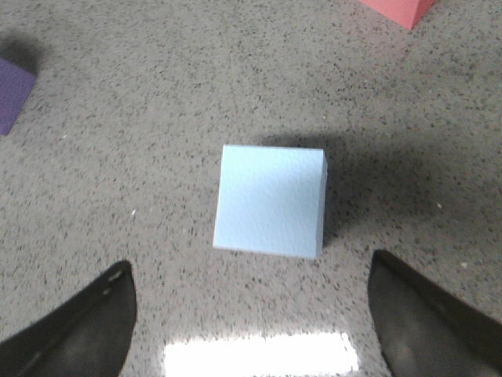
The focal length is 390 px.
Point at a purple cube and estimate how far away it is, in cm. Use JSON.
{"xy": [16, 82], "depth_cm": 33.5}
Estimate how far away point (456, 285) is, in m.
0.24
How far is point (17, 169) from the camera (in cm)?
34.2
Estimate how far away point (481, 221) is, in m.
0.25
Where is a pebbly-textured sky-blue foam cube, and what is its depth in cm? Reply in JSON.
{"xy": [272, 186], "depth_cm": 22.2}
